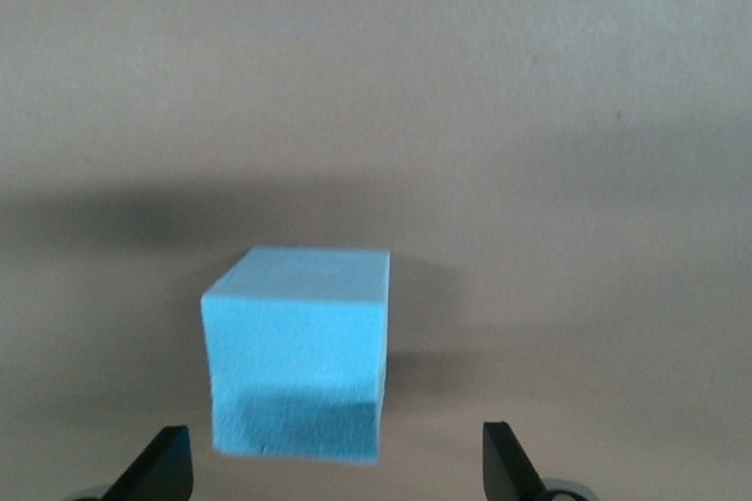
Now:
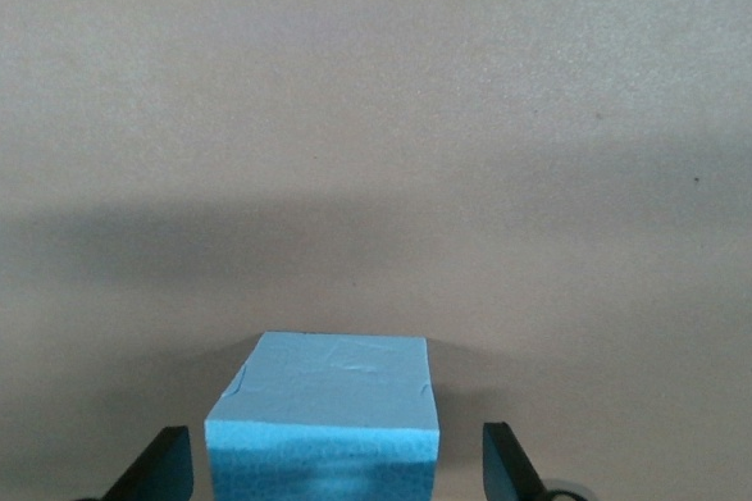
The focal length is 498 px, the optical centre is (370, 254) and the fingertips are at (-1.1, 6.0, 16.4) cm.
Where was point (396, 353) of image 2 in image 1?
[365, 259]
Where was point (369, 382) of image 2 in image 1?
[335, 278]
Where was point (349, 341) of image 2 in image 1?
[323, 252]
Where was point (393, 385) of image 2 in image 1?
[355, 280]
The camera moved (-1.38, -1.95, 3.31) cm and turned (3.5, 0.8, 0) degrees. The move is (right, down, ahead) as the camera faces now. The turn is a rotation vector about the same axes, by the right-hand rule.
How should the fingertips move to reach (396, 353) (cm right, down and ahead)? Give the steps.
Same point in image 1: (365, 259)
Lens distortion: small
Corrected for the turn = (365, 259) rotated by (-3.5, -0.8, 0) degrees = (358, 289)
Parallax in y = 289 - 353 = -64 px
Pixels from centre = 289 - 254 = 35 px
Depth = (focal length × move down - pixels from centre × move ahead) / parallax = (498 × (-1.95) - 35 × 3.31) / (-64) = (-971.1 - 115.85) / (-64) = -1086.95 / (-64) = 17.0 cm
Right of the camera = (x - centre x) × depth / focal length = (396 - 370) × 17.0 / 498 = 0.9 cm
Down from the camera = (y - centre y) × depth / focal length = (353 - 254) × 17.0 / 498 = 3.4 cm
From the fingertips = (right, down, depth) - fingertips = (0.9, 3.4, 17.0) - (-1.1, 6.0, 16.4) = (2.0, -2.6, 0.6) cm
Would closing now pinch that exact spot? no
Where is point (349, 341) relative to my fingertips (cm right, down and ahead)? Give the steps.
Same point in image 1: (323, 252)
Lens distortion: small
Corrected for the turn = (323, 252) rotated by (-3.5, -0.8, 0) degrees = (316, 282)
Parallax in y = 282 - 341 = -59 px
Pixels from centre = 282 - 254 = 28 px
Depth = (focal length × move down - pixels from centre × move ahead) / parallax = (498 × (-1.95) - 28 × 3.31) / (-59) = (-971.1 - 92.68) / (-59) = -1063.78 / (-59) = 18.0 cm
Right of the camera = (x - centre x) × depth / focal length = (349 - 370) × 18.0 / 498 = -0.8 cm
Down from the camera = (y - centre y) × depth / focal length = (341 - 254) × 18.0 / 498 = 3.1 cm
From the fingertips = (right, down, depth) - fingertips = (-0.8, 3.1, 18.0) - (-1.1, 6.0, 16.4) = (0.3, -2.9, 1.6) cm
Would closing now pinch that exact spot? no
